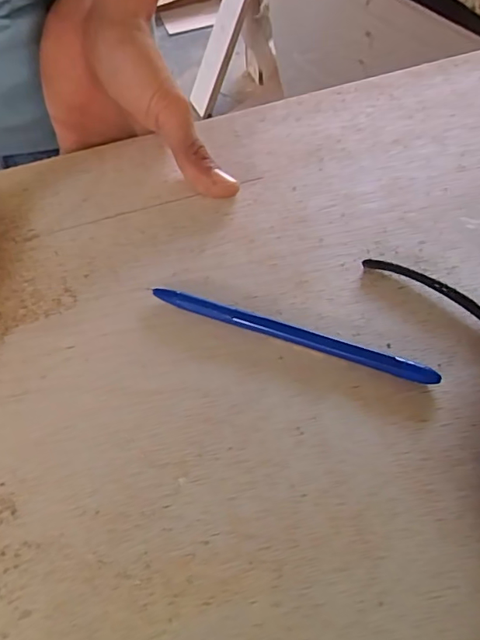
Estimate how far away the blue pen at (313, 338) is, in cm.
23.2
